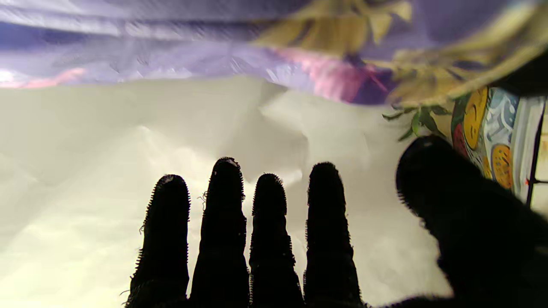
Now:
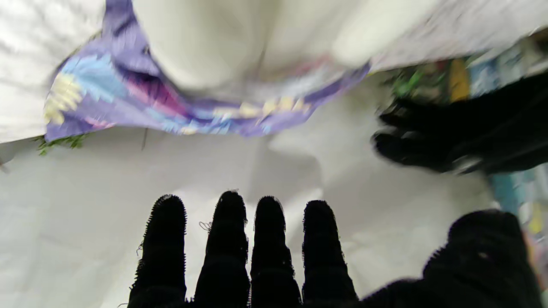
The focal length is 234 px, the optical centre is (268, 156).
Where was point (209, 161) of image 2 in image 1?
[189, 105]
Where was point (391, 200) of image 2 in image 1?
[369, 201]
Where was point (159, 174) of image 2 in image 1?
[126, 102]
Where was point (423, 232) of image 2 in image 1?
[389, 241]
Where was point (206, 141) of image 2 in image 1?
[191, 82]
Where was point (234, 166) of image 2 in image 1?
[215, 119]
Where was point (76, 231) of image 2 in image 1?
[15, 139]
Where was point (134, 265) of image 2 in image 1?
[75, 194]
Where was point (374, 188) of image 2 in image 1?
[356, 185]
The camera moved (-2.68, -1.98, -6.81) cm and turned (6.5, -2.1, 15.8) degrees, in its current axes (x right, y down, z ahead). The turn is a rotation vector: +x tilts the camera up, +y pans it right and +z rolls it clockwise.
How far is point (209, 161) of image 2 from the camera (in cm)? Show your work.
Match in image 1: (189, 105)
Lens distortion: small
Without the rotation = (189, 105) rotated by (-6.5, 2.1, -15.8) degrees = (192, 154)
Shift in x = 192 - 209 = -17 px
Pixels from centre = 192 - 268 = -76 px
Depth = (focal length · move right - pixels from centre · move ahead) / shift = (234 · (-2.68) - (-76) · (-6.81)) / (-17) = (-627.12 - 517.56) / (-17) = -1144.68 / (-17) = 67.3 cm
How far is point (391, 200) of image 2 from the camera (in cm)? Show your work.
Match in image 1: (369, 201)
Lens distortion: small
Without the rotation = (369, 201) rotated by (-6.5, 2.1, -15.8) degrees = (394, 198)
Shift in x = 394 - 391 = 3 px, too small to triangulate
Estimated depth ≈ 81.7 cm
